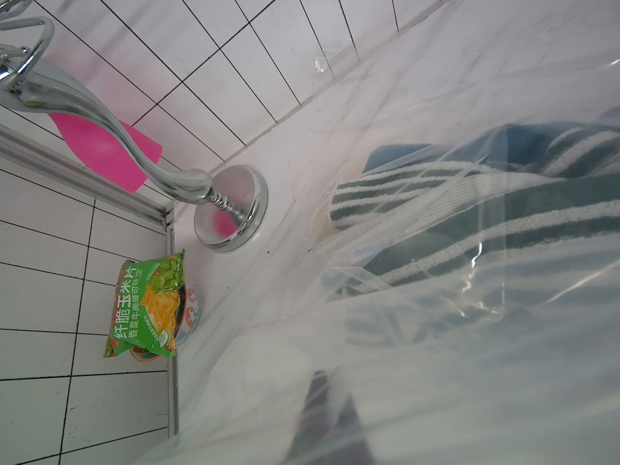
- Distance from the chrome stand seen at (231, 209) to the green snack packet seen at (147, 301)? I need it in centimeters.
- 16.6 cm
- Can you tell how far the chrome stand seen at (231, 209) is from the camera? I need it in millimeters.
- 422 mm
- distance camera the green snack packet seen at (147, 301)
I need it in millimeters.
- 357 mm
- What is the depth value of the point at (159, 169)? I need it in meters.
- 0.354 m
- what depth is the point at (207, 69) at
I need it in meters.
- 0.430 m
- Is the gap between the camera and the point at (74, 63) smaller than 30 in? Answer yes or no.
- yes
